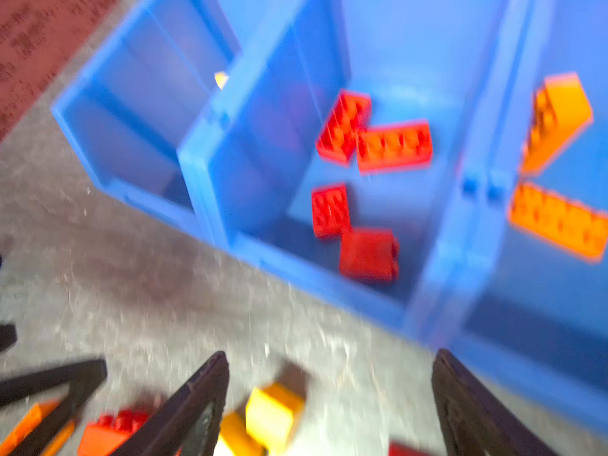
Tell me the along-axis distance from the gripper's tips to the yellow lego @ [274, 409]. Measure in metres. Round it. 0.04 metres ahead.
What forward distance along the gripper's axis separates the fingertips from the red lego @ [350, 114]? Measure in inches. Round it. Still 8 inches.
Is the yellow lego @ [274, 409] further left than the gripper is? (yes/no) yes
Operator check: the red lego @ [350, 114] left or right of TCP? Hmm, right.
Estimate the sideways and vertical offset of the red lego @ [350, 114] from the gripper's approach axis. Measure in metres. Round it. To line the gripper up with the red lego @ [350, 114] in its own frame, it should move 0.03 metres to the right and 0.06 metres up.
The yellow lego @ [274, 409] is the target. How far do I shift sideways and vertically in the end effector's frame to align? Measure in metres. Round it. Shift 0.03 metres to the left and 0.10 metres down.
